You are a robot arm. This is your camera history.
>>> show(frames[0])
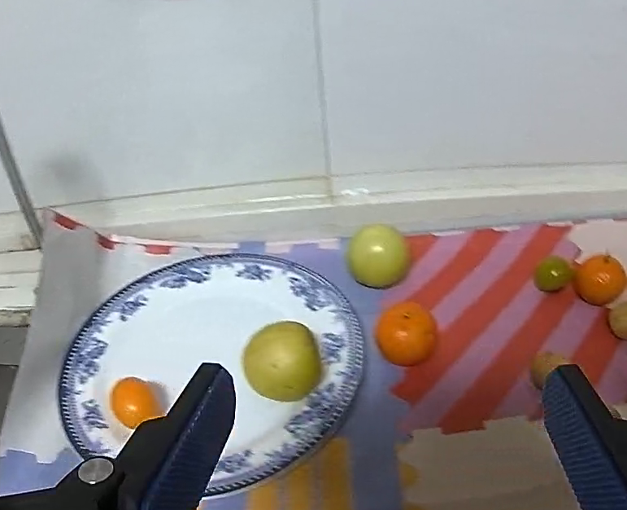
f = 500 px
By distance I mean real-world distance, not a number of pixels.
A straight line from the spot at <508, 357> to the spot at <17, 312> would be 43 centimeters long.
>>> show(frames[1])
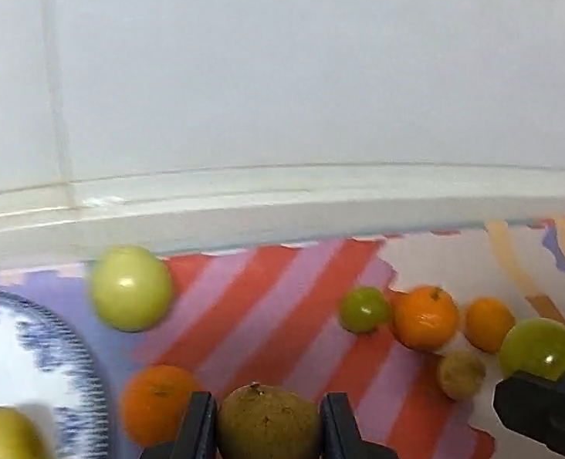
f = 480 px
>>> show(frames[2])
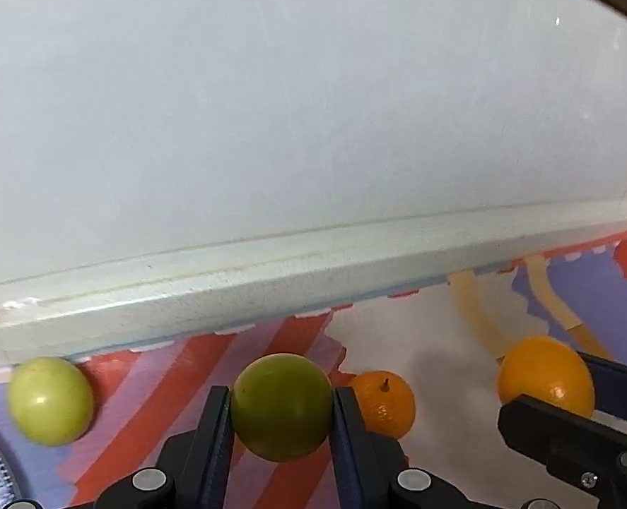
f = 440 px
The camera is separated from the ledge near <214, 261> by 25 centimeters.
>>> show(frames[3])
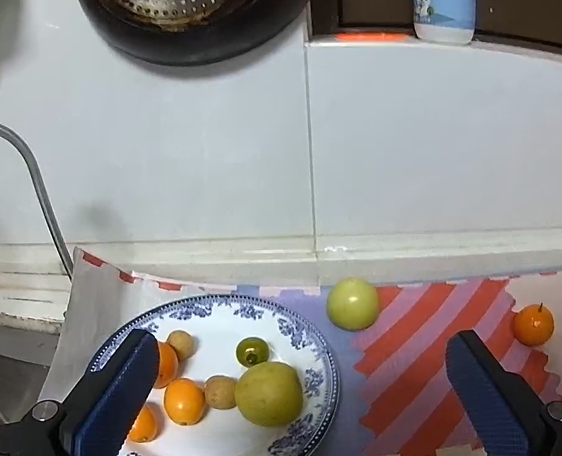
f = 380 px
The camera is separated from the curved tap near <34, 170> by 26 centimeters.
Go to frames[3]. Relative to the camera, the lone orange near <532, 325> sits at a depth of 27 centimeters.
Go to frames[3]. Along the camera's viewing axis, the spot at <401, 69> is 29 centimeters out.
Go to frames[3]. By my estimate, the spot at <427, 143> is 32 centimeters from the camera.
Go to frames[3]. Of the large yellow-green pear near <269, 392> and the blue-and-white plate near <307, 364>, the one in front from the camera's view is the large yellow-green pear.
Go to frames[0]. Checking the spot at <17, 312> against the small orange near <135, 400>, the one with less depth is the small orange near <135, 400>.
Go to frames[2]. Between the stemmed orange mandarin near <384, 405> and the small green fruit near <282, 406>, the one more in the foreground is the small green fruit.
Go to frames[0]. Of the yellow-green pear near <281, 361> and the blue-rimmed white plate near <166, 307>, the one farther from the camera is the blue-rimmed white plate.
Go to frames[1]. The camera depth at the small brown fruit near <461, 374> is 23 centimeters.
